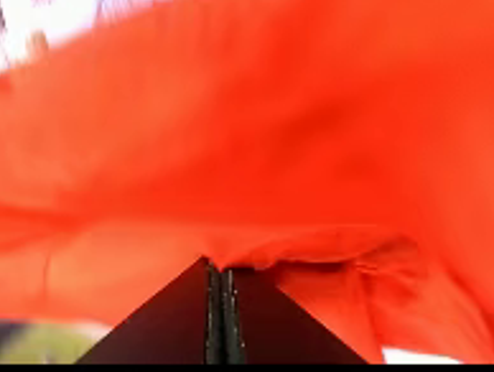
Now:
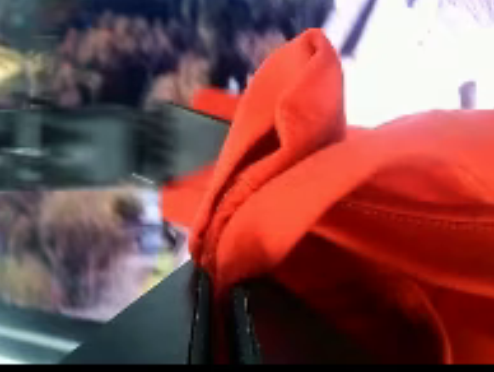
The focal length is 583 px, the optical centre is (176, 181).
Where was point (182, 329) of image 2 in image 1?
on the gripper
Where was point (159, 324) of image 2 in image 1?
on the gripper
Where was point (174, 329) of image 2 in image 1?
on the gripper
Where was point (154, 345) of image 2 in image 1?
on the gripper
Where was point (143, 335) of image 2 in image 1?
on the gripper
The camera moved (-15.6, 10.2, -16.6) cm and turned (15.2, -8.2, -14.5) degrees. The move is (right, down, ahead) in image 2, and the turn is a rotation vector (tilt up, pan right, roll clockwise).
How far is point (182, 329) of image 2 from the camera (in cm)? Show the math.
Match in image 1: it moves with the camera, so can't triangulate
Depth ≈ 11.6 cm
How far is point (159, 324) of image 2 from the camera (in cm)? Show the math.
Match in image 1: it moves with the camera, so can't triangulate
Depth ≈ 11.8 cm
